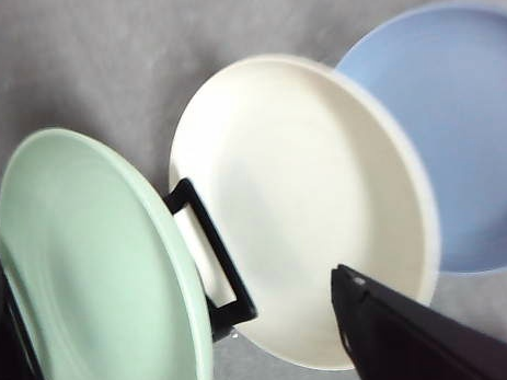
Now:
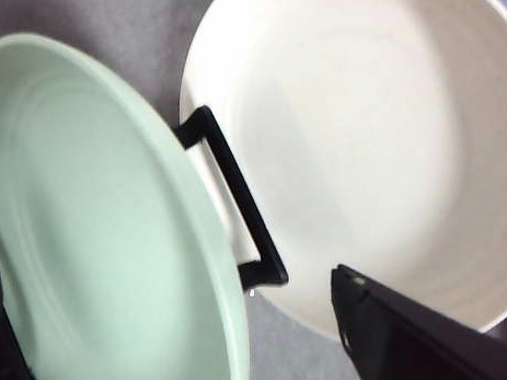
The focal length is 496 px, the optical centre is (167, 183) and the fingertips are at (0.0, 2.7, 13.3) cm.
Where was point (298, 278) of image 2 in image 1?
[269, 317]
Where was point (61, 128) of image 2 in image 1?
[79, 195]
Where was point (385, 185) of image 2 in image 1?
[326, 237]
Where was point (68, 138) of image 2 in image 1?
[83, 202]
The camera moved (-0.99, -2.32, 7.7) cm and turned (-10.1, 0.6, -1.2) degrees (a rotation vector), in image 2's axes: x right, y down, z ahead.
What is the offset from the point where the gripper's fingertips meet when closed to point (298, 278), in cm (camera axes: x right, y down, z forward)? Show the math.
Same point in image 1: (269, 317)
Lens distortion: small
With the camera's turn undone = (269, 317) rotated by (10.1, -0.6, 1.2) degrees = (259, 228)
Disparity in y = 228 − 278 = -50 px
Pixels from centre = 228 − 183 = 45 px
Depth = (focal length × move down − pixels from centre × move ahead) ÷ disparity = (496 × (-2.32) − 45 × 7.7) ÷ (-50) = (-1150.72 − 346.5) ÷ (-50) = -1497.22 ÷ (-50) = 29.9 cm
Right of the camera = (x − centre x) × depth ÷ focal length = (298 − 167) × 29.9 ÷ 496 = 7.9 cm
Down from the camera = (y − centre y) × depth ÷ focal length = (278 − 183) × 29.9 ÷ 496 = 5.7 cm
From the fingertips = (right, down, depth) − fingertips = (7.9, 5.7, 29.9) − (0.0, 2.7, 13.3) = (7.9, 3.0, 16.6) cm
Between the fingers? no
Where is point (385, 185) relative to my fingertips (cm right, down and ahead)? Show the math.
Same point in image 1: (326, 237)
Lens distortion: small
With the camera's turn undone = (326, 237) rotated by (10.1, -0.6, 1.2) degrees = (319, 153)
Disparity in x = 319 − 385 = -66 px
Pixels from centre = 319 − 167 = 152 px
Depth = (focal length × move right − pixels from centre × move ahead) ÷ disparity = (496 × (-0.99) − 152 × 7.7) ÷ (-66) = (-491.04 − 1170.4) ÷ (-66) = -1661.44 ÷ (-66) = 25.2 cm
Right of the camera = (x − centre x) × depth ÷ focal length = (385 − 167) × 25.2 ÷ 496 = 11.1 cm
Down from the camera = (y − centre y) × depth ÷ focal length = (185 − 183) × 25.2 ÷ 496 = 0.1 cm
From the fingertips = (right, down, depth) − fingertips = (11.1, 0.1, 25.2) − (0.0, 2.7, 13.3) = (11.1, -2.6, 11.9) cm
Between the fingers? no
